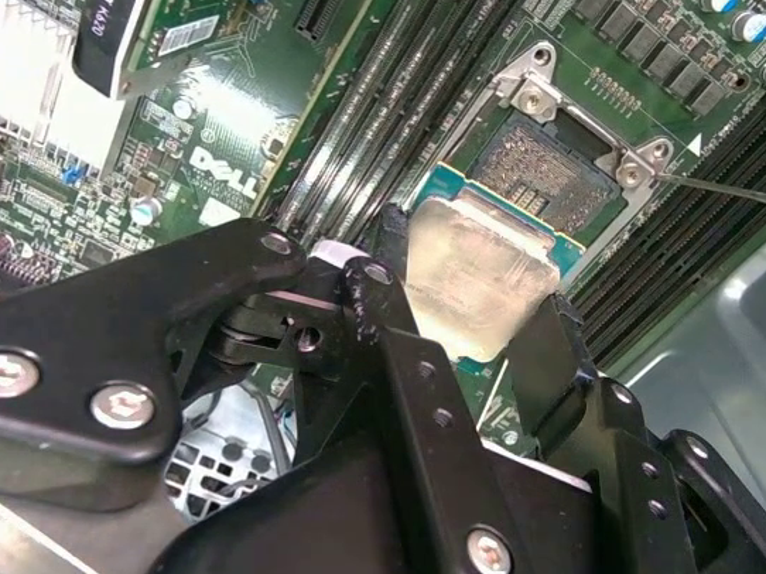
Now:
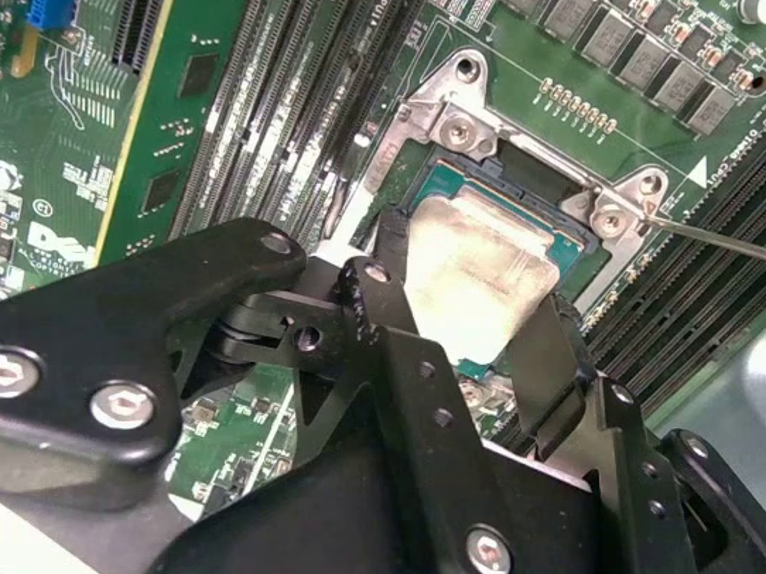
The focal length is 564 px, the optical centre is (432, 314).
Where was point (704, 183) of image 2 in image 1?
[698, 152]
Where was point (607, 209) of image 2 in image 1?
[629, 166]
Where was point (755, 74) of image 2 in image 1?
[739, 76]
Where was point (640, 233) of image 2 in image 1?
[651, 187]
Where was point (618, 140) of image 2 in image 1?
[640, 116]
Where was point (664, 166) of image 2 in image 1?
[672, 137]
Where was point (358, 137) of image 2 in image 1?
[457, 100]
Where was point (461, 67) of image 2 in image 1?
[537, 54]
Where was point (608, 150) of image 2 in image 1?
[633, 123]
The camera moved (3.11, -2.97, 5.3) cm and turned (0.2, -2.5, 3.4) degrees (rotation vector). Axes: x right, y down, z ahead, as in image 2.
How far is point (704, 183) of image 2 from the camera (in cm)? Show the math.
Match in image 1: (698, 152)
Lens distortion: small
With the camera's turn undone = (698, 152) rotated by (-0.2, 2.5, -3.4) degrees = (718, 134)
Disparity in y = 134 - 183 = -49 px
Pixels from centre = 134 - 314 = -180 px
Depth = (focal length × move down - pixels from centre × move ahead) / disparity = (564 × (-2.97) - (-180) × 5.3) / (-49) = (-1675.08 - (-954)) / (-49) = -721.08 / (-49) = 14.7 cm
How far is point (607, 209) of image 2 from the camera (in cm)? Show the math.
Match in image 1: (629, 166)
Lens distortion: small
With the camera's turn undone = (629, 166) rotated by (-0.2, 2.5, -3.4) degrees = (648, 153)
Disparity in y = 153 - 209 = -56 px
Pixels from centre = 153 - 314 = -161 px
Depth = (focal length × move down - pixels from centre × move ahead) / disparity = (564 × (-2.97) - (-161) × 5.3) / (-56) = (-1675.08 - (-853.3)) / (-56) = -821.78 / (-56) = 14.7 cm
